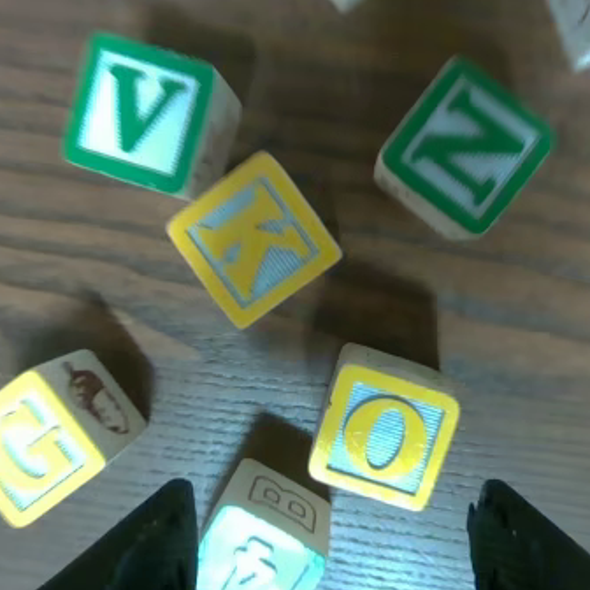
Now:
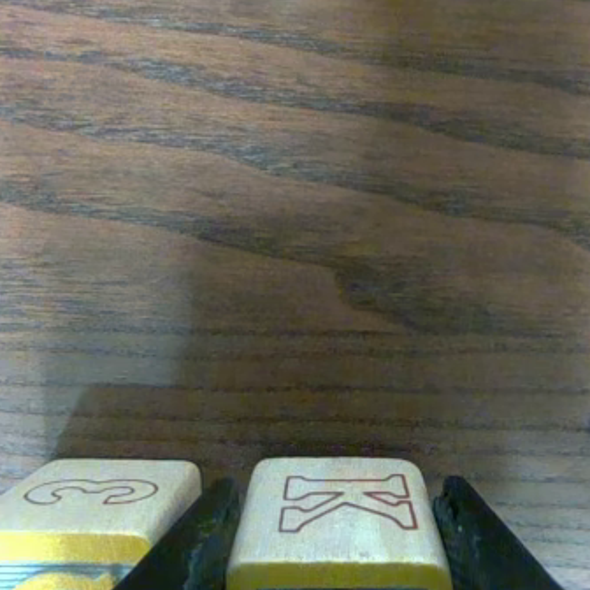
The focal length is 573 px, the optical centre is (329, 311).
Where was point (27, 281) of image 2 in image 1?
out of view
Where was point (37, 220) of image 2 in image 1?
out of view
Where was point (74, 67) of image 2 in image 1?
out of view
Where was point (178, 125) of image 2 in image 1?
out of view
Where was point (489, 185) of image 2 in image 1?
out of view
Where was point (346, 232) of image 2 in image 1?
out of view
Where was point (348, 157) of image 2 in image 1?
out of view
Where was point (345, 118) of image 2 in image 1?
out of view
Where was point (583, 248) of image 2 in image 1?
out of view
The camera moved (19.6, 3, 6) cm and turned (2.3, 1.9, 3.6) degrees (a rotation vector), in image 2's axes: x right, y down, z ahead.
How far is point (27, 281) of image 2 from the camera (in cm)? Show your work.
In image 1: out of view, so can't triangulate
Estimated depth ≈ 10.4 cm
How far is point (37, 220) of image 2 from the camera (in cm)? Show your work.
In image 1: out of view, so can't triangulate
Estimated depth ≈ 10.3 cm
